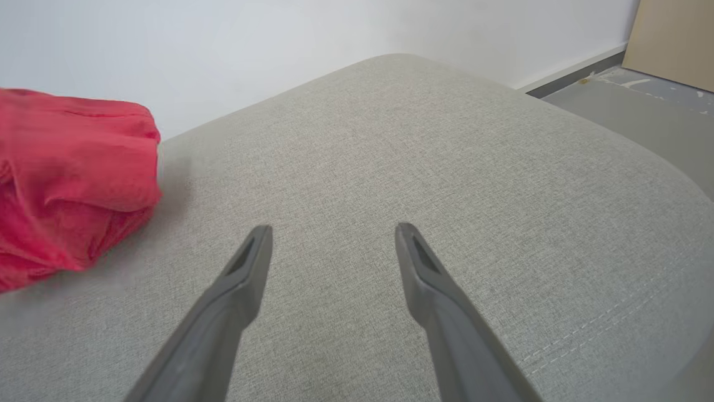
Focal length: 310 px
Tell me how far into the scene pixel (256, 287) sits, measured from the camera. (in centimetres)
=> 8.6 cm
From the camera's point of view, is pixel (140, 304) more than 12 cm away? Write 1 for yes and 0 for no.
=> 1
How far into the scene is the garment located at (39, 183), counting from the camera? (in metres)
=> 0.192 m
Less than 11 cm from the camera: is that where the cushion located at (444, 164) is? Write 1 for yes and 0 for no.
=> 0
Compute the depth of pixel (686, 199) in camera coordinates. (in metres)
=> 0.211 m
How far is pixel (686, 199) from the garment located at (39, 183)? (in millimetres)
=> 448 mm
